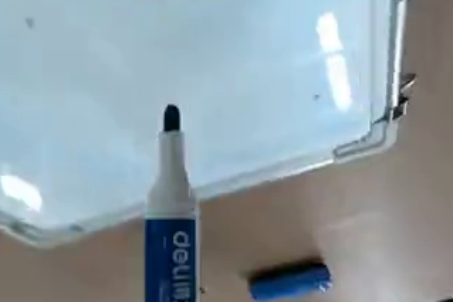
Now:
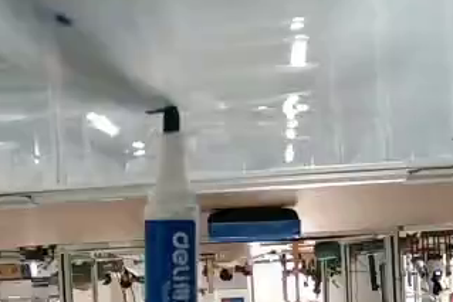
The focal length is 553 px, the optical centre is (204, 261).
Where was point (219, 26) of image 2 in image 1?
[99, 12]
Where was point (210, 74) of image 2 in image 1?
[117, 51]
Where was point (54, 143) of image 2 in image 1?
[69, 144]
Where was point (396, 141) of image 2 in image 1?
[284, 107]
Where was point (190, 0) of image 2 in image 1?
out of view
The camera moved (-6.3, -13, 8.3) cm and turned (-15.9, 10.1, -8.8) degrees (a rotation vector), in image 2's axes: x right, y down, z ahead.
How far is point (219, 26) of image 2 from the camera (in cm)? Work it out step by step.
Match in image 1: (99, 12)
Lens distortion: small
Without the rotation = (99, 12) rotated by (15.9, -10.1, 8.8) degrees = (25, -252)
Shift in y = -252 - 26 = -278 px
Pixels from centre = -252 - 261 = -513 px
Depth = (focal length * move down - pixels from centre * move ahead) / shift = (553 * (-13) - (-513) * 8.3) / (-278) = (-7189 - (-4257.9)) / (-278) = -2931.1 / (-278) = 10.5 cm
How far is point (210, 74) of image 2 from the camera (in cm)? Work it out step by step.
Match in image 1: (117, 51)
Lens distortion: small
Without the rotation = (117, 51) rotated by (15.9, -10.1, 8.8) degrees = (43, -189)
Shift in y = -189 - 74 = -263 px
Pixels from centre = -189 - 261 = -450 px
Depth = (focal length * move down - pixels from centre * move ahead) / shift = (553 * (-13) - (-450) * 8.3) / (-263) = (-7189 - (-3735)) / (-263) = -3454 / (-263) = 13.1 cm
